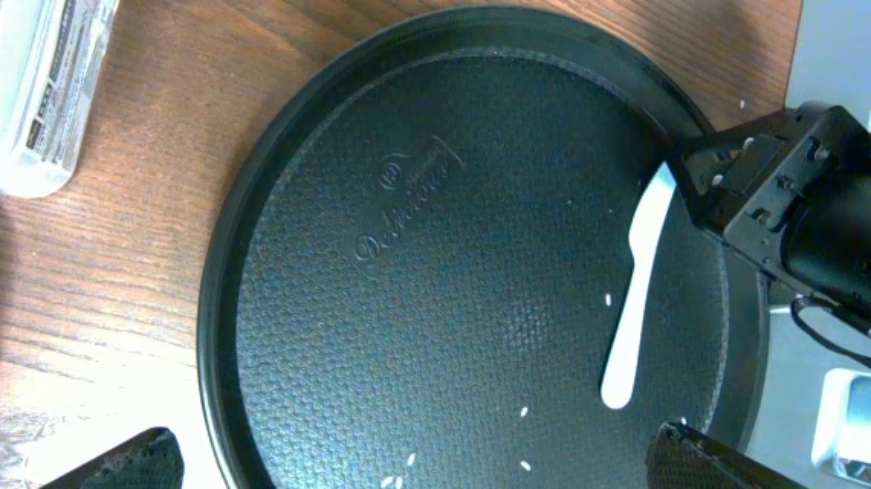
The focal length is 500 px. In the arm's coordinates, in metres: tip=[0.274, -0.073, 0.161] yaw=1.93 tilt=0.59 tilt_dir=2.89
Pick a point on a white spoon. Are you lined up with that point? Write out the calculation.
White spoon: pixel (659, 193)
Where the gripper would land: (297, 347)
Gap right in the picture ≈ 0.230 m
Gap up in the picture ≈ 0.093 m
Picture right, in the arm's axes = (cos(yaw), sin(yaw)) = (cos(1.93), sin(1.93)) = (-0.352, 0.936)
Picture up, in the arm's axes = (-sin(yaw), cos(yaw)) = (-0.936, -0.352)
Move = gap right · picture right + gap up · picture up = 0.230 · (-0.352, 0.936) + 0.093 · (-0.936, -0.352) = (-0.168, 0.183) m
Goal = tip + move = (0.274, -0.073) + (-0.168, 0.183) = (0.106, 0.110) m
Length of the move = √((-0.168)² + 0.183²) = 0.248 m
Lined up (within 0.02 m)? 0.248 ≥ 0.02, so no
